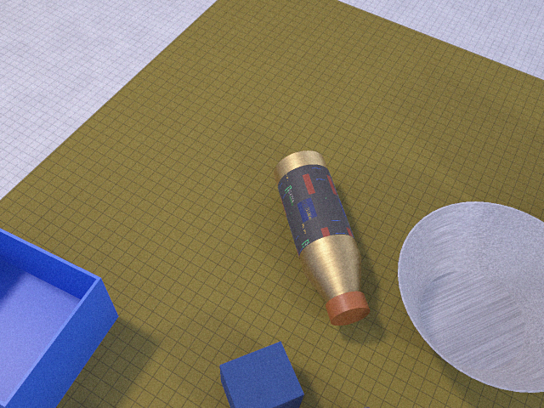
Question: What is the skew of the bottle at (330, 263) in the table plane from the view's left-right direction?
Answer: 76 deg

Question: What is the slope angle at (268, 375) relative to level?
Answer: 0 deg

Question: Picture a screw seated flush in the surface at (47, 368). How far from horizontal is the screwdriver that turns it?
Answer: 0 deg

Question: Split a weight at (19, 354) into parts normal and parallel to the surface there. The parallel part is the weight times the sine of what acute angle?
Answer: 0 deg

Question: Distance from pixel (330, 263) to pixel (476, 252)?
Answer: 12.9 centimeters

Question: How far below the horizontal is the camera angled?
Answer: 55 deg

